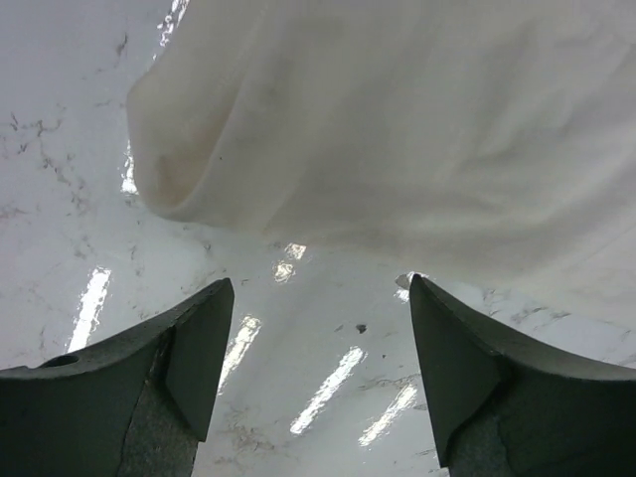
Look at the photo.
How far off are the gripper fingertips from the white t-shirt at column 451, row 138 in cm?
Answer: 7.8 cm.
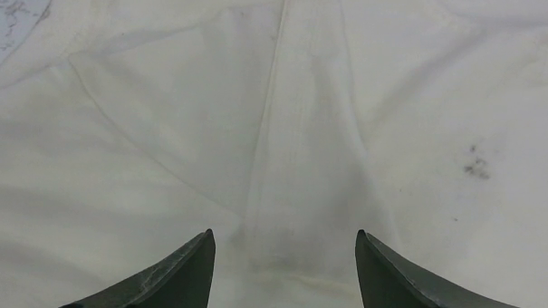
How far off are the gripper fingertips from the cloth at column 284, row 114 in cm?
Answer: 8.7 cm.
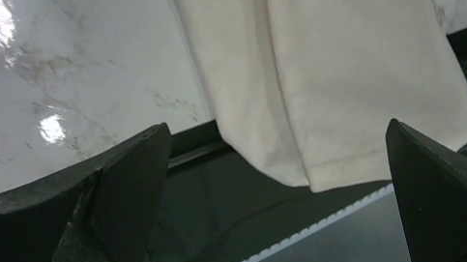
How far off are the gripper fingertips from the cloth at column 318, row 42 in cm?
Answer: 12.8 cm.
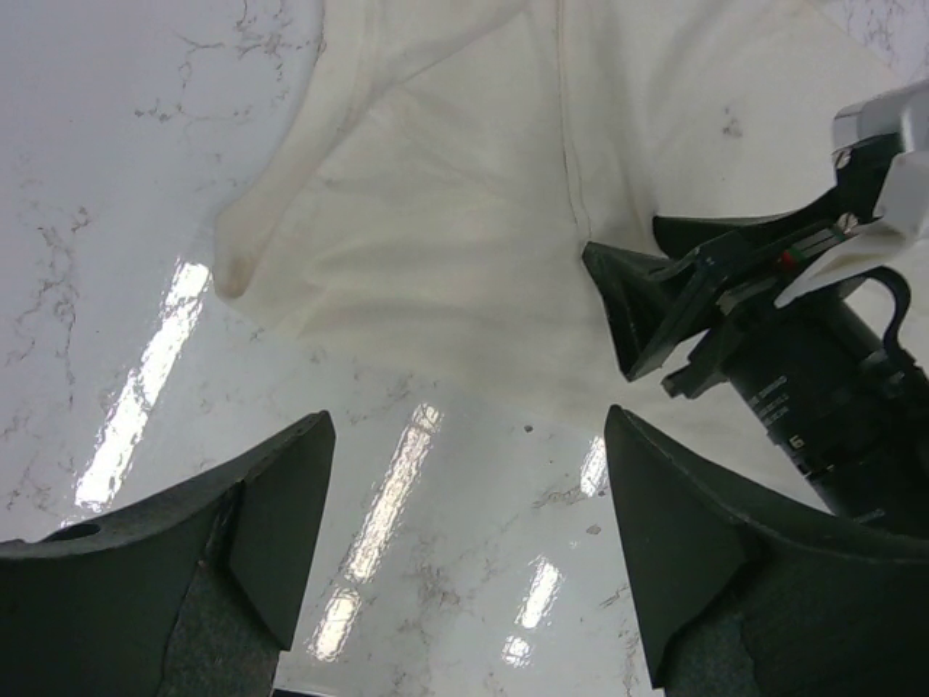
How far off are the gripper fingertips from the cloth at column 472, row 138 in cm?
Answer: 21.0 cm.
